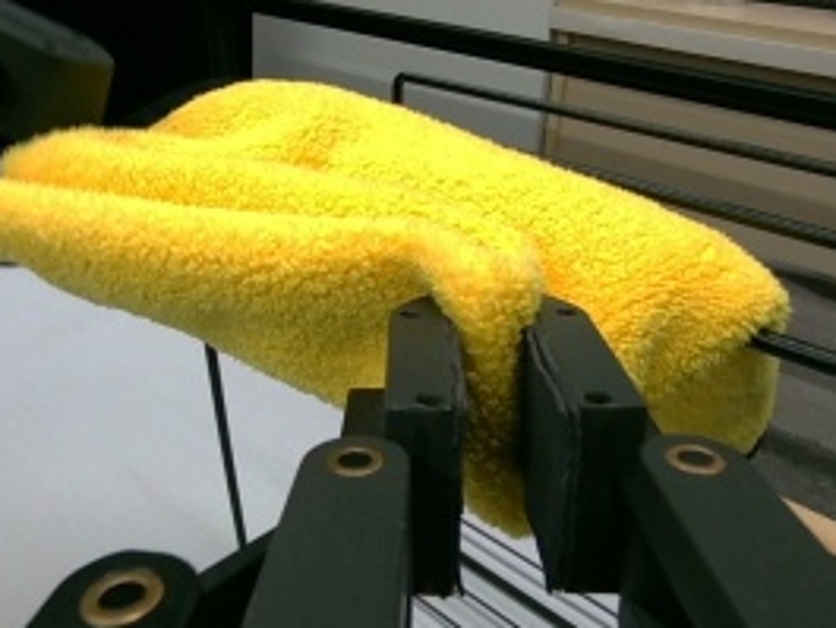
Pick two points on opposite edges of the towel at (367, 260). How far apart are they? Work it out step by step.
Real size ~ 6.4 cm
Edges: (302, 391), (438, 120)
Apparent size = sqrt((438 - 302)**2 + (391 - 120)**2) = 303 px
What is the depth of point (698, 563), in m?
0.06
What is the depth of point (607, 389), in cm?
7.5
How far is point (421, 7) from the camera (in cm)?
151.4
